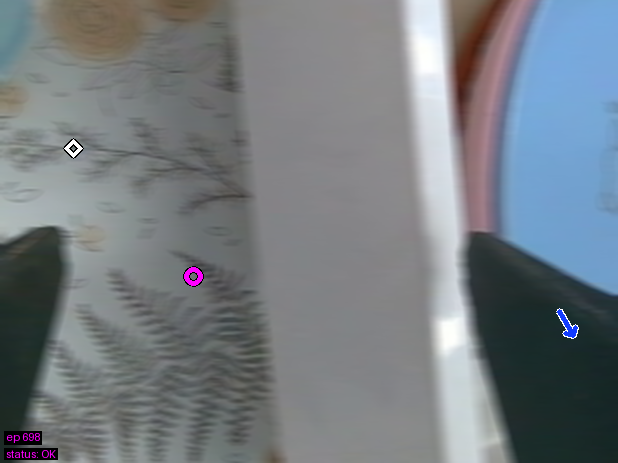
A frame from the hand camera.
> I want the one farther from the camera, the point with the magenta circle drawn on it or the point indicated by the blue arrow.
The point with the magenta circle drawn on it.
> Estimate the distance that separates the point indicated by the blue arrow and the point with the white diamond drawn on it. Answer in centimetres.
About 22.9 centimetres.
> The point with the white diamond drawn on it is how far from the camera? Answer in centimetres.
About 27.8 centimetres.
